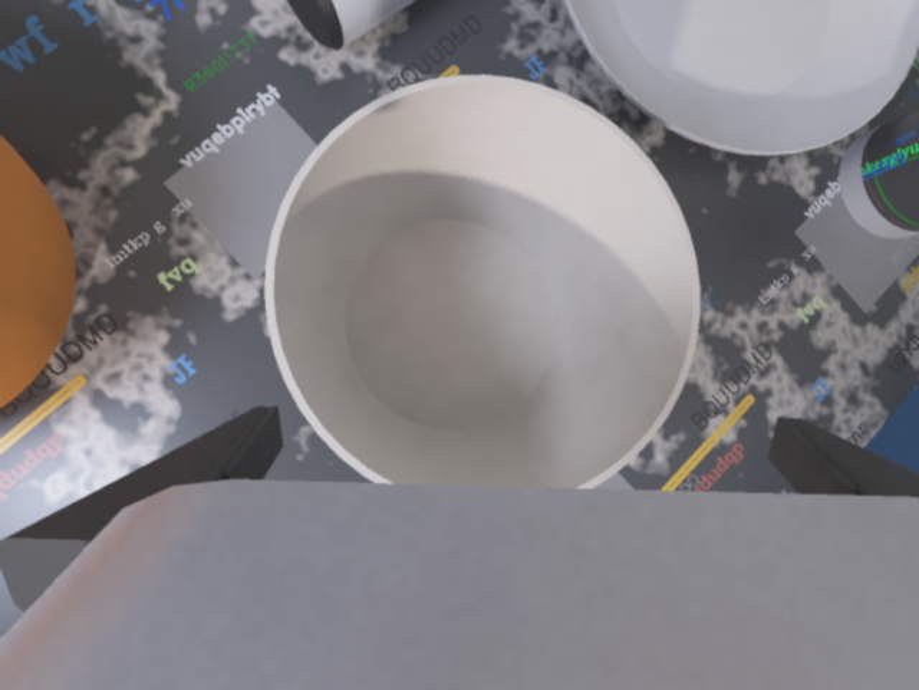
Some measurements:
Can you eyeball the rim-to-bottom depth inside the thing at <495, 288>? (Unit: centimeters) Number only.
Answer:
9.9
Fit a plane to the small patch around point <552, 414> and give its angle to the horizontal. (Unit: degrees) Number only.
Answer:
77
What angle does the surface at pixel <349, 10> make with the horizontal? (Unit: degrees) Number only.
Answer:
65
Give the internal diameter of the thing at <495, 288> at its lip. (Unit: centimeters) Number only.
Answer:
13.9
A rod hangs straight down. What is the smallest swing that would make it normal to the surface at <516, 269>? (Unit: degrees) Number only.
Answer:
0
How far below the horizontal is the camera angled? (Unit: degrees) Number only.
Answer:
80
